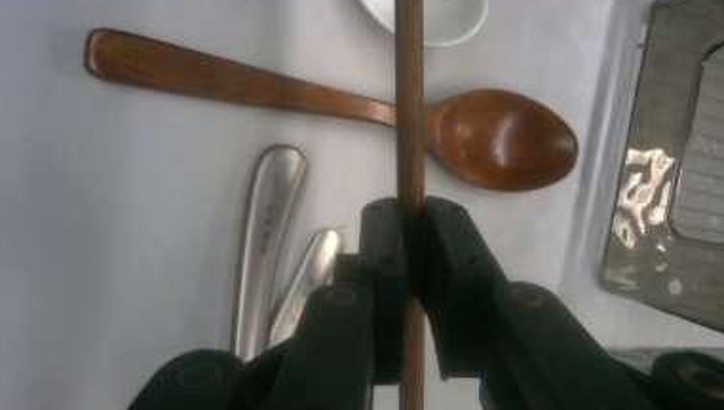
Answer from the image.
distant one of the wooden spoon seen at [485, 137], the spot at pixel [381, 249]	The wooden spoon seen at [485, 137].
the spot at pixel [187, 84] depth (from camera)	13.3 cm.
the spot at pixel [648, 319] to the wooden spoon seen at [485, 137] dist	16.0 cm.
